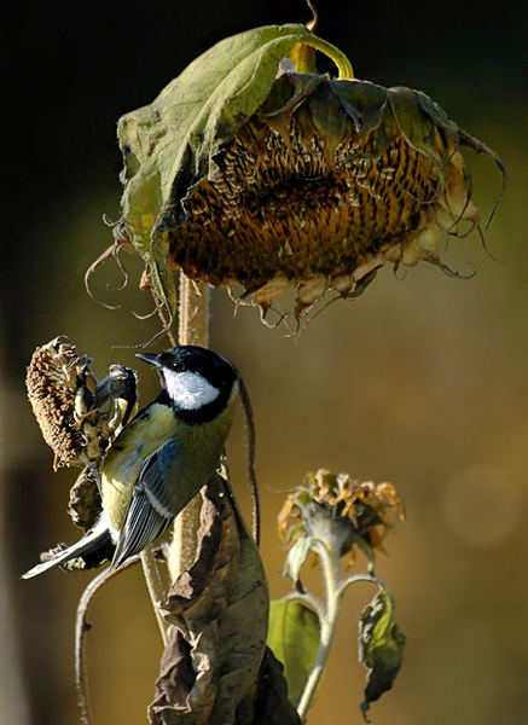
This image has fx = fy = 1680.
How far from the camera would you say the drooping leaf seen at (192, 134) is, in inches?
26.6in

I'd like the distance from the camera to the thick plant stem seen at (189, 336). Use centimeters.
74.9cm

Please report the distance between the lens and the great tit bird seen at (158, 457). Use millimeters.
726mm

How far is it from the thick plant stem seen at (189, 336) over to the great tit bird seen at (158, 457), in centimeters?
5.9cm

